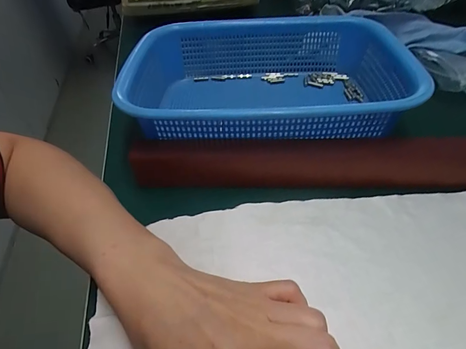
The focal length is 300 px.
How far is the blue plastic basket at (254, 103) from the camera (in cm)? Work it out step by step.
Opposite edges: (115, 81), (434, 81)
True size ≈ 35.7 cm
Apparent size = 434 − 115 = 319 px
Distance = focal length × true size / apparent size = 300 × 35.7 / 319 = 33.6 cm
